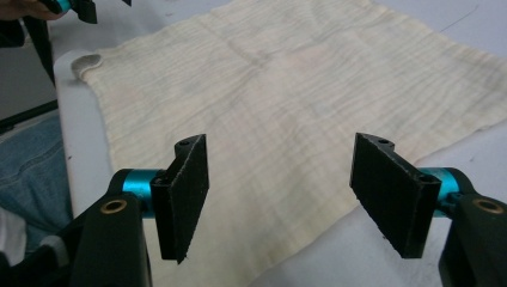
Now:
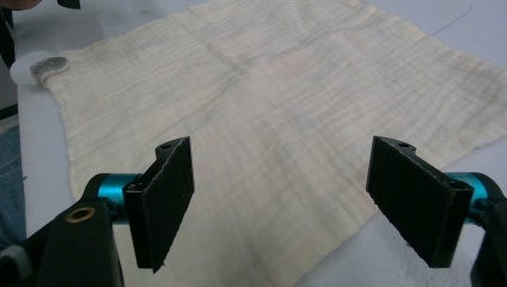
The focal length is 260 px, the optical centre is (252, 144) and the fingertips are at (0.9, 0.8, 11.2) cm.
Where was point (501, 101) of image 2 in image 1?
[503, 88]
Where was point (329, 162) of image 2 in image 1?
[342, 142]
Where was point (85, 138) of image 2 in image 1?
[121, 123]
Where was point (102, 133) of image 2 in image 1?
[136, 119]
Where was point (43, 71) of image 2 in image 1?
[81, 66]
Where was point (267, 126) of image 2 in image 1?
[285, 111]
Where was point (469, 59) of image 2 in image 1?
[474, 52]
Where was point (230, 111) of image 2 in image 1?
[251, 99]
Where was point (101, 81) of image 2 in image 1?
[132, 75]
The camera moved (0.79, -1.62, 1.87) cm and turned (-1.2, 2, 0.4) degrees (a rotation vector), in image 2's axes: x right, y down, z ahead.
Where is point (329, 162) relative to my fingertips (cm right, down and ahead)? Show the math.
Match in image 1: (342, 142)
Lens distortion: small
Corrected for the turn = (342, 142) rotated by (1.2, -2, -0.4) degrees = (332, 136)
Shift in y = 136 - 162 = -26 px
Pixels from centre = 136 - 144 = -8 px
Depth = (focal length * move down - pixels from centre * move ahead) / shift = (260 * (-1.62) - (-8) * 1.87) / (-26) = (-421.2 - (-14.96)) / (-26) = -406.24 / (-26) = 15.6 cm
Right of the camera = (x - centre x) * depth / focal length = (329 - 252) * 15.6 / 260 = 4.6 cm
Down from the camera = (y - centre y) * depth / focal length = (162 - 144) * 15.6 / 260 = 1.1 cm
Offset = (right, down, depth) - fingertips = (4.6, 1.1, 15.6) - (0.9, 0.8, 11.2) = (3.7, 0.3, 4.4) cm
Is that point where the fingertips would close? no
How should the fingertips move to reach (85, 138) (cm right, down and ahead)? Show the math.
Match in image 1: (121, 123)
Lens distortion: small
Corrected for the turn = (121, 123) rotated by (1.2, -2, -0.4) degrees = (109, 118)
Shift in x = 109 - 85 = 24 px
Pixels from centre = 109 - 252 = -143 px
Depth = (focal length * move right - pixels from centre * move ahead) / shift = (260 * 0.79 - (-143) * 1.87) / 24 = (205.4 - (-267.41)) / 24 = 472.81 / 24 = 19.7 cm
Right of the camera: about -12.8 cm
Down from the camera: about -0.5 cm
Offset = (right, down, depth) - fingertips = (-12.8, -0.5, 19.7) - (0.9, 0.8, 11.2) = (-13.7, -1.3, 8.5) cm
Is that point where the fingertips would close? no
